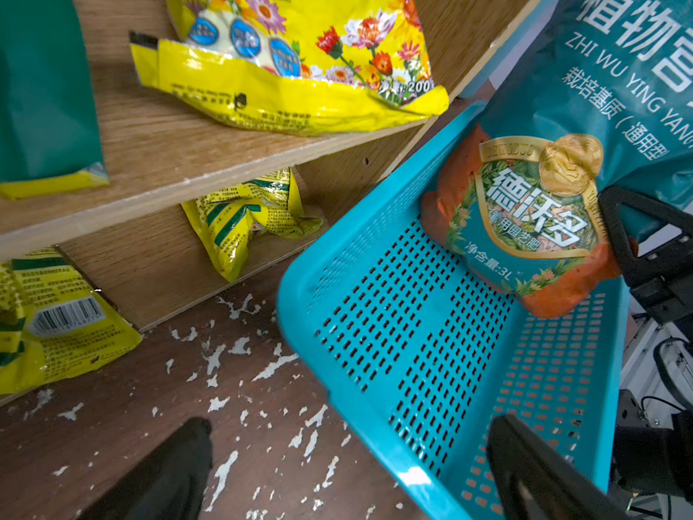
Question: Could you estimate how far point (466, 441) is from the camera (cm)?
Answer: 29.8 centimeters.

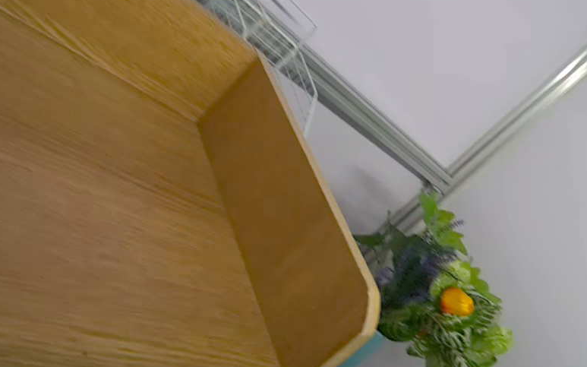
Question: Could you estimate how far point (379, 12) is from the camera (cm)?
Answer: 69.9 centimeters.

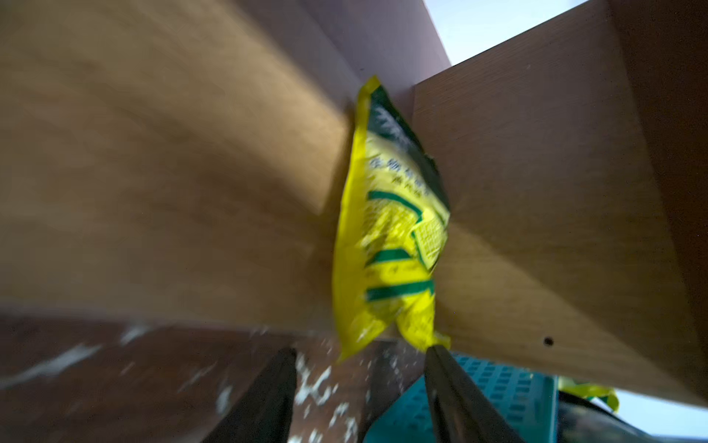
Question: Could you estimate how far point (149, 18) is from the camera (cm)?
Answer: 7.9 centimeters.

